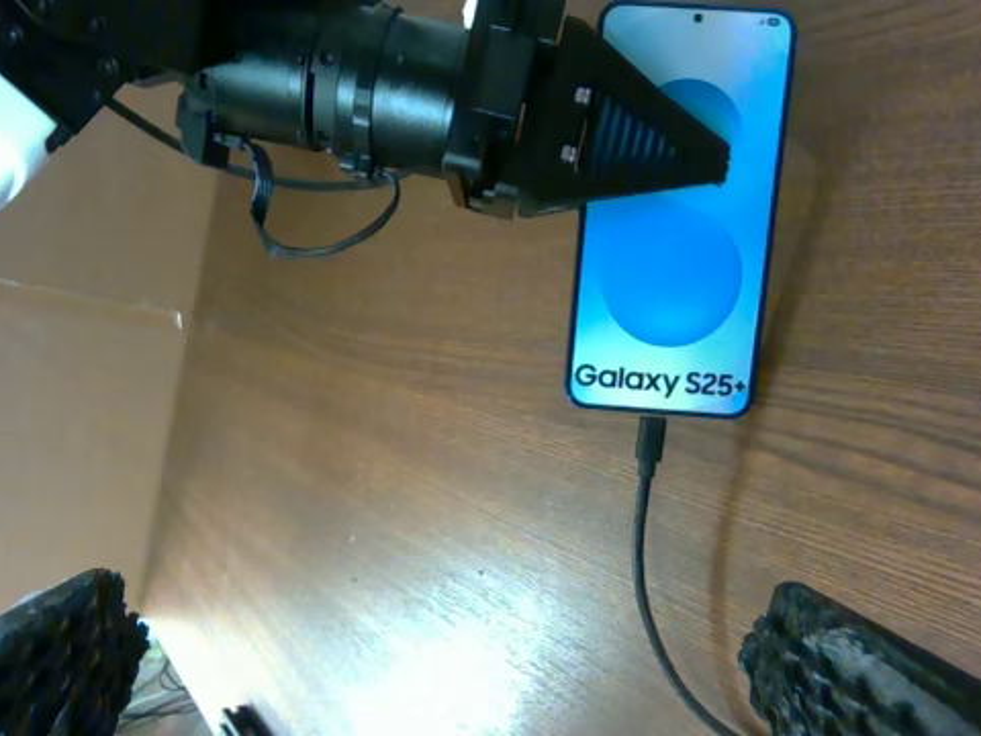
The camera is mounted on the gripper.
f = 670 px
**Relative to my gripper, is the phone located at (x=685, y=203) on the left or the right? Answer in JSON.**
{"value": "right"}

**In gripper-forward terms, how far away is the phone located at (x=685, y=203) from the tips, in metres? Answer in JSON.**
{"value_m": 0.190}

